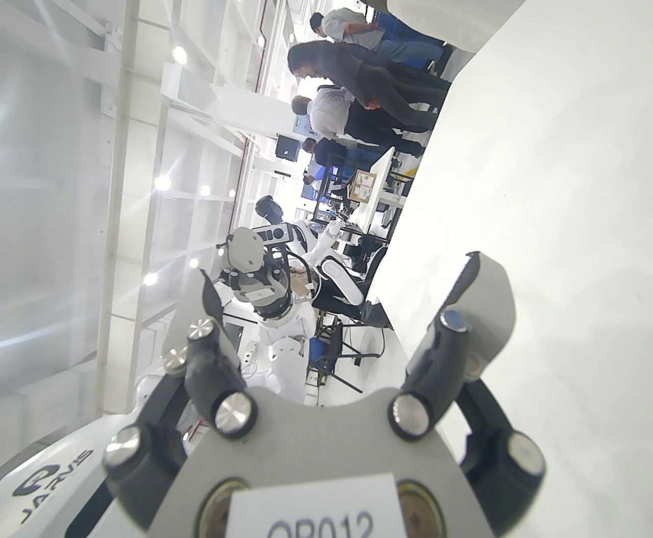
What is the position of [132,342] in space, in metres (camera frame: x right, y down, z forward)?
(-3.059, 1.316, 3.294)

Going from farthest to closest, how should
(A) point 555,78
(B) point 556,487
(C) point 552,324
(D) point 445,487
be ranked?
(A) point 555,78 → (C) point 552,324 → (B) point 556,487 → (D) point 445,487

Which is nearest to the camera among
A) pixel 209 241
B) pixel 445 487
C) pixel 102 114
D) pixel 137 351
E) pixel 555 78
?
pixel 445 487

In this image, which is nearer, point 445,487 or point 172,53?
point 445,487

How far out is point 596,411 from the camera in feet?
0.458

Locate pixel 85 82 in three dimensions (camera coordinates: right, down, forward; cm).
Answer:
(-276.7, -182.4, 241.0)

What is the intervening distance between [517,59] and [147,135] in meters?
3.872

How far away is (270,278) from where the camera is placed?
30.1 centimetres

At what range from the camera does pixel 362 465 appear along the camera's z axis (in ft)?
0.172

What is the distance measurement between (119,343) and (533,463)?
15.673 feet

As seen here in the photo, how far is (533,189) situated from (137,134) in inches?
158.58

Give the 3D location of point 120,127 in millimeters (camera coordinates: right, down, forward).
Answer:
(-2660, -1487, 2698)

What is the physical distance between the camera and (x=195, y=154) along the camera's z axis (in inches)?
148.71

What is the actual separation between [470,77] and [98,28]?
3924mm

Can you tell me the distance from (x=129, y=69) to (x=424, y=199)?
155.96 inches

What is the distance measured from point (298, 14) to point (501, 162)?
602.7cm

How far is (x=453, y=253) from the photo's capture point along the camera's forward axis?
35.6 cm

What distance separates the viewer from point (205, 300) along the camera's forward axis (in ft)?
0.309

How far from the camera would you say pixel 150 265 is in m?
3.533

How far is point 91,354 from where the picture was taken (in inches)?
126.99

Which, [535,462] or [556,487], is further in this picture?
[556,487]

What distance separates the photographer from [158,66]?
105.94 inches

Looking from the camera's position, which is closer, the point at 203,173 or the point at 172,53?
the point at 172,53
